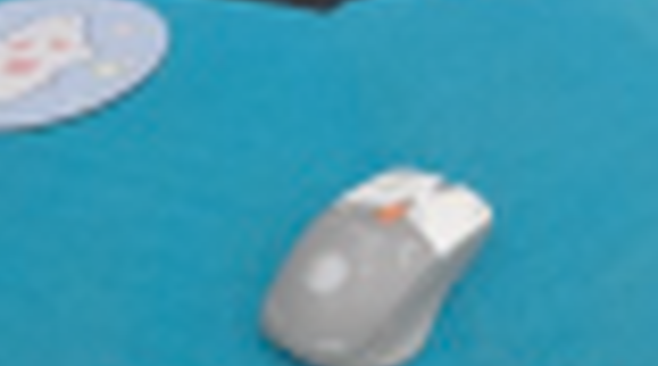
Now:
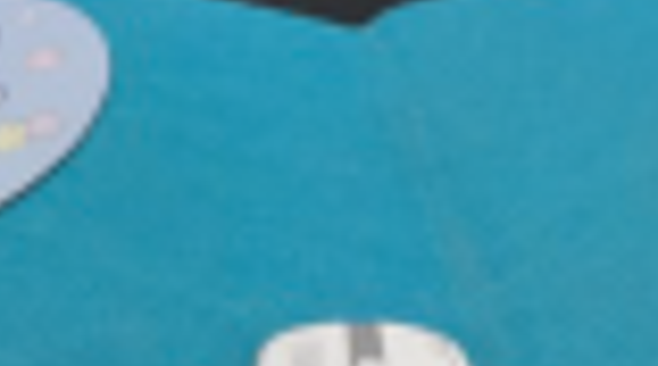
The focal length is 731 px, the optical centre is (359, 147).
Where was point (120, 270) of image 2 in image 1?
[188, 128]
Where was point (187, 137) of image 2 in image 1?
[221, 68]
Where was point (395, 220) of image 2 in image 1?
[346, 103]
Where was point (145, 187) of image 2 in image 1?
[199, 91]
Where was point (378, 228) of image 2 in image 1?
[336, 106]
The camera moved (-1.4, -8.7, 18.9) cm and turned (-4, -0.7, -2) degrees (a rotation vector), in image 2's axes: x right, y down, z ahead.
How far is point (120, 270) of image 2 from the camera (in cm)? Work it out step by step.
Same point in image 1: (188, 128)
Lens distortion: too large to triangulate
Depth by eye ≈ 23.8 cm
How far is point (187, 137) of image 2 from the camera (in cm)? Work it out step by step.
Same point in image 1: (221, 68)
Lens distortion: small
Corrected for the turn = (221, 68) rotated by (4, 0.7, 2) degrees = (233, 11)
Parallax in y = 11 − 137 = -126 px
Pixels from centre = 11 − 147 = -136 px
Depth = (focal length × move down − pixels from centre × move ahead) ÷ parallax = (731 × (-8.7) − (-136) × 18.9) ÷ (-126) = (-6359.7 − (-2570.4)) ÷ (-126) = -3789.3 ÷ (-126) = 30.1 cm
